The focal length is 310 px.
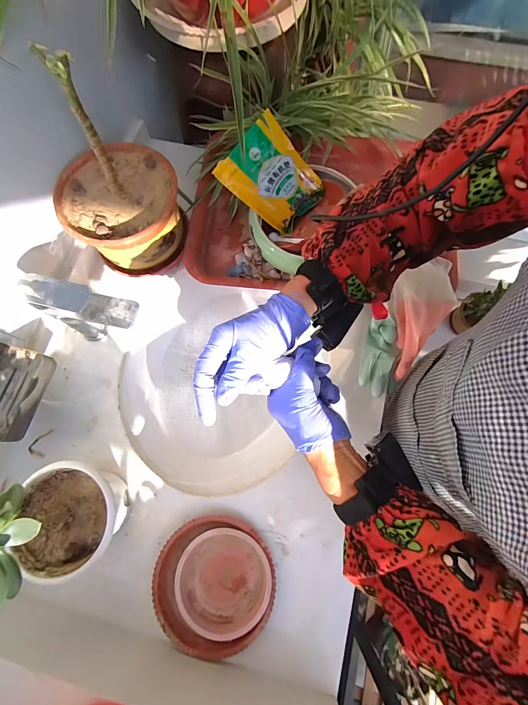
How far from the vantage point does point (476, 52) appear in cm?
142.3

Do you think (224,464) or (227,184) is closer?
(227,184)

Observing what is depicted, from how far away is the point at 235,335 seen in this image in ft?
1.027

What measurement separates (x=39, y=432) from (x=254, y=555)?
0.407m

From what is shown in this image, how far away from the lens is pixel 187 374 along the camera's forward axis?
670mm

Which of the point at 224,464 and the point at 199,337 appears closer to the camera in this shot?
the point at 224,464

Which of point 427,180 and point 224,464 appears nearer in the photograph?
point 427,180

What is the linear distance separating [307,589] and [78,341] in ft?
1.848

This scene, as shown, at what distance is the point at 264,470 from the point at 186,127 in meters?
0.712

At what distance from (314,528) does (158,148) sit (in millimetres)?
802

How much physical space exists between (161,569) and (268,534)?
0.539 ft

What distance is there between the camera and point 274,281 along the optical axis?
55.2 centimetres

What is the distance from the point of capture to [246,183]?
0.498 m

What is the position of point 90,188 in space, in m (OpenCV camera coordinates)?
(-0.283, -0.267, 0.506)

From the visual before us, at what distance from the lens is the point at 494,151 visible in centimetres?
24.7

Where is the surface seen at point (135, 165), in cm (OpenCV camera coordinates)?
(-21.3, -31.0, 51.5)

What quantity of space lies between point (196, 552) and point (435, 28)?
199.1 centimetres

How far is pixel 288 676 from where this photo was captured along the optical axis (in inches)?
16.84

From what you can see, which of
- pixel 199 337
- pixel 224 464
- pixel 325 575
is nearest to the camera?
pixel 325 575

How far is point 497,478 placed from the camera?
25.1cm

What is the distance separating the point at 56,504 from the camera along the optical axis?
0.413 meters

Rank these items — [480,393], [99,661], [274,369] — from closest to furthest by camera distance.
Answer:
1. [480,393]
2. [274,369]
3. [99,661]

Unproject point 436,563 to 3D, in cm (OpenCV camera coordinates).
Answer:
(14.8, 18.1, 26.6)
